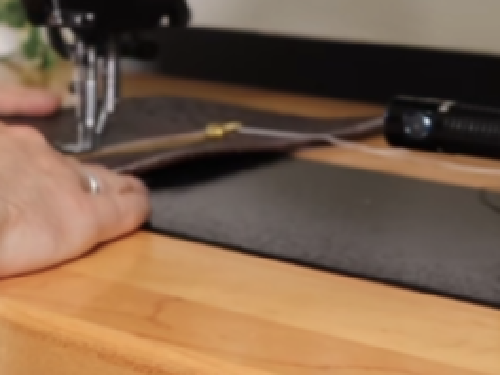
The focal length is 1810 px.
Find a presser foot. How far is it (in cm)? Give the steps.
Pixel: (93, 95)
Edge pixels: (84, 154), (108, 42)
Size in the image = √((108 - 84)² + (154 - 42)²) = 115 px
Physical size ≈ 7.2 cm
Depth = focal length · physical size / size in the image = 1810 · 7.2 / 115 = 113.3 cm
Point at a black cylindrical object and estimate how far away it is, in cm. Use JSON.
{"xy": [451, 127], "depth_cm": 101.1}
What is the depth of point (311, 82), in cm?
148.3
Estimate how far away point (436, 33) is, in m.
1.491
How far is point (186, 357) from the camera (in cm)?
84.9
